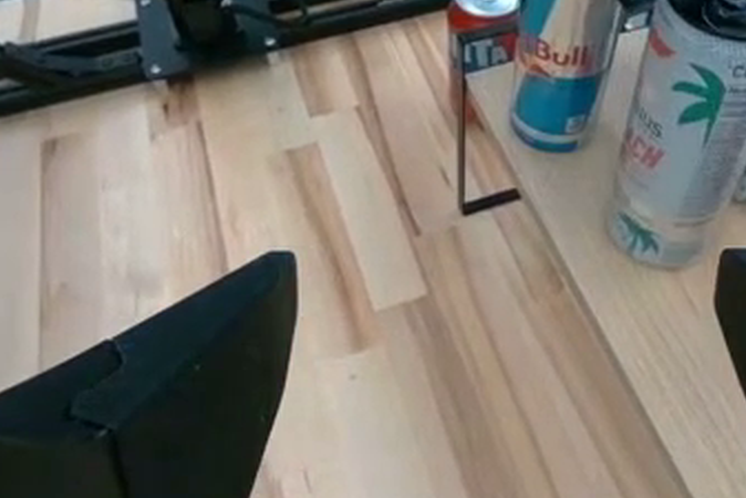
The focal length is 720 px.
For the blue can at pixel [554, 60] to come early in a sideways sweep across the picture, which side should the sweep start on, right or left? right
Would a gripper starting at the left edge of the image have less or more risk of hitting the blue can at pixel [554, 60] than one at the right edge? less
